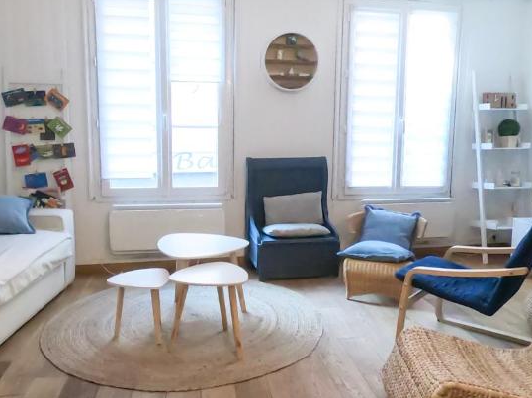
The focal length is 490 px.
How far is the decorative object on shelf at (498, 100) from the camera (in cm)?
446.5
